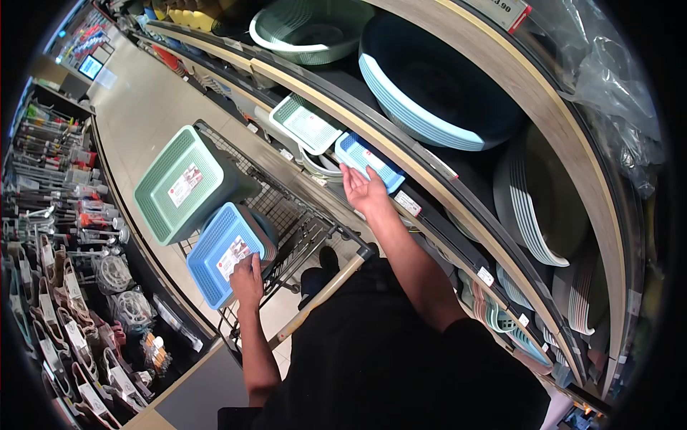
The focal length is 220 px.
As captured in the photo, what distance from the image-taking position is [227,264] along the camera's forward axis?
60.8 cm

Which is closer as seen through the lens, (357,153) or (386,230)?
(386,230)

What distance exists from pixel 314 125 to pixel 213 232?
479mm

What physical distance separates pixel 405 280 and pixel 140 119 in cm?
272.1

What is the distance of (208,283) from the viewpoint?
58.7cm

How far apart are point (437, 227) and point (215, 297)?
749mm

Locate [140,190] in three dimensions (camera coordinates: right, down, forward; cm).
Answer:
(-62.2, -8.5, 49.5)

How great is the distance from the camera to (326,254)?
1.376m

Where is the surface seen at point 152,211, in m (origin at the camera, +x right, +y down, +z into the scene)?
(-0.585, -0.019, 0.531)

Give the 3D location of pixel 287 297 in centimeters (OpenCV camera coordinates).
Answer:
(-28.8, 49.1, 127.3)

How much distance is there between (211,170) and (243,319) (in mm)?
425

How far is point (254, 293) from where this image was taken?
46.6 cm

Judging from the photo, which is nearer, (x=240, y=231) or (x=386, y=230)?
(x=386, y=230)

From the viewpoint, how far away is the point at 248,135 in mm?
1430

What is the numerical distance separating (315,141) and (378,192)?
344 mm

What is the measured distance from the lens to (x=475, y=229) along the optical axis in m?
0.380

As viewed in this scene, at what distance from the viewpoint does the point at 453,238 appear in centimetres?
67.6

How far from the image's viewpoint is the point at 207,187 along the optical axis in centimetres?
55.0

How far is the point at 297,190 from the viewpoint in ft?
4.697

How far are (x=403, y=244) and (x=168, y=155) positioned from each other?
69.3 cm
